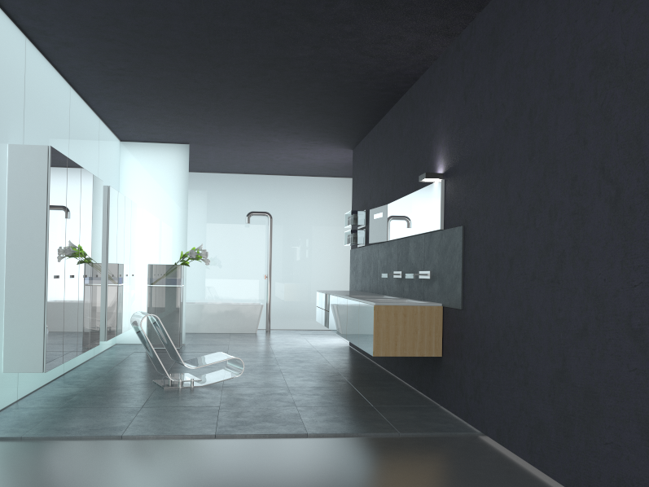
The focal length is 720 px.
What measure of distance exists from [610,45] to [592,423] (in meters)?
2.26

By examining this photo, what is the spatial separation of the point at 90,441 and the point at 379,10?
4506 millimetres

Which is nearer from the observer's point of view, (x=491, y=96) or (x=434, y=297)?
(x=491, y=96)

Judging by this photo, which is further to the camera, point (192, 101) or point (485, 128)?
point (192, 101)

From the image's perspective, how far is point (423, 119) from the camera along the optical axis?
28.4 ft

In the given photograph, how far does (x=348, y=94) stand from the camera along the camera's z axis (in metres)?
9.77

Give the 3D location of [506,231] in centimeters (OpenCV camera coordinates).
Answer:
(147, -9, 582)

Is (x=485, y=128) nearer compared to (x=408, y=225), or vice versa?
(x=485, y=128)

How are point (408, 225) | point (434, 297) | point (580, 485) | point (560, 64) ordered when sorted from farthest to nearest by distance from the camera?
point (408, 225)
point (434, 297)
point (560, 64)
point (580, 485)

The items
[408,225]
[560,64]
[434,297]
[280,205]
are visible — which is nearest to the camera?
[560,64]

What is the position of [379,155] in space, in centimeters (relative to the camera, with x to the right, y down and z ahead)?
(86, -137, 1129)

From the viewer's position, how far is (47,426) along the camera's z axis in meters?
6.26

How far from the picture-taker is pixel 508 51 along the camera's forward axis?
19.4 feet

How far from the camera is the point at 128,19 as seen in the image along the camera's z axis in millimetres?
7045

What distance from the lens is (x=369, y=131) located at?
40.0 feet

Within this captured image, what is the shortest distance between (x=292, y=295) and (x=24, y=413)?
1102 cm

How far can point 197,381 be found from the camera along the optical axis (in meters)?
8.85

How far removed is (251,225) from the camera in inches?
693

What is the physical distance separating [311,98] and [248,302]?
27.6ft

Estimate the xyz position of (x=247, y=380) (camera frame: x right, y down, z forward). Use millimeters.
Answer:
(-972, 1743, 9128)

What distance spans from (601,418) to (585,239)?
1097 mm

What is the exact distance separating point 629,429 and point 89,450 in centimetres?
387

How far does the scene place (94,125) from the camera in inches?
441
